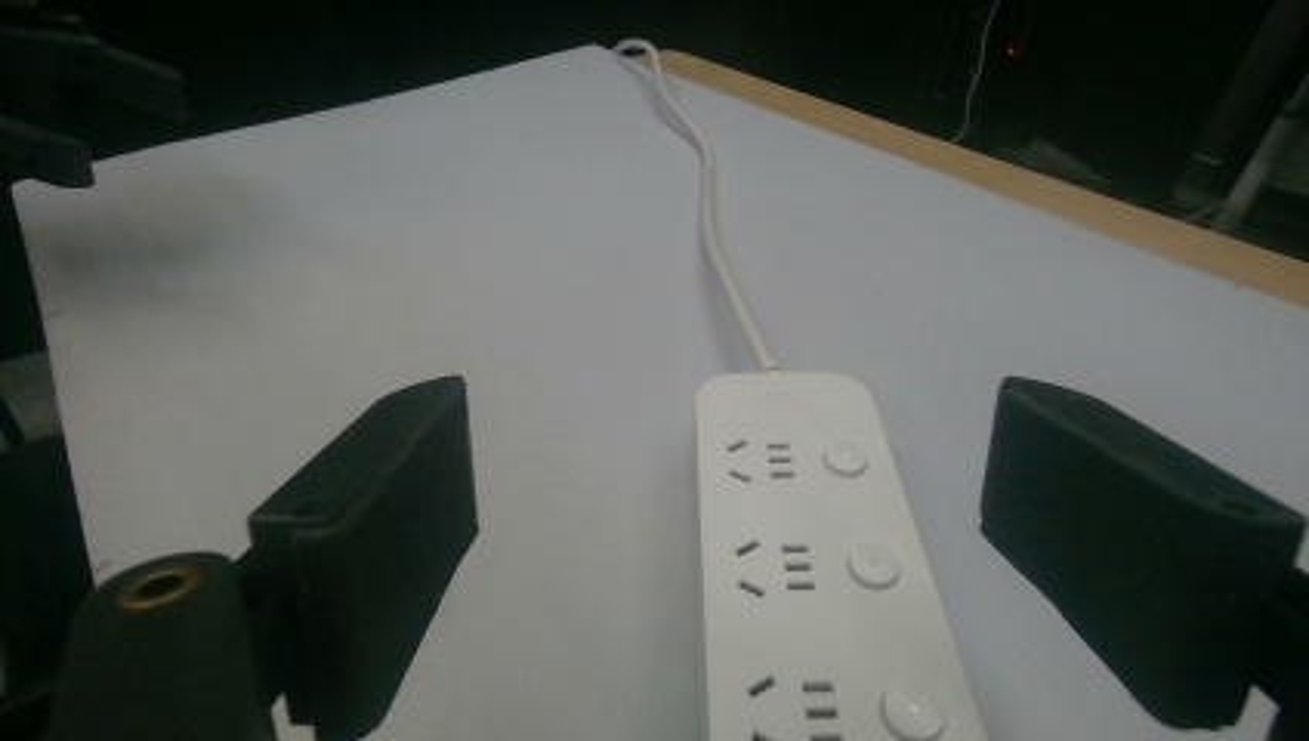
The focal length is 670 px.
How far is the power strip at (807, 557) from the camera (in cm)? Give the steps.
Physical span ≈ 6.6 cm
Opposite edges: (703, 562), (925, 553)
Span in the image = √((925 − 703)² + (562 − 553)²) = 222 px
Depth = focal length × physical span / span in the image = 670 × 6.6 / 222 = 19.9 cm
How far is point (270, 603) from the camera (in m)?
0.061
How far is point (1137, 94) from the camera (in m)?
1.618
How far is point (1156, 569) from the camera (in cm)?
7.0
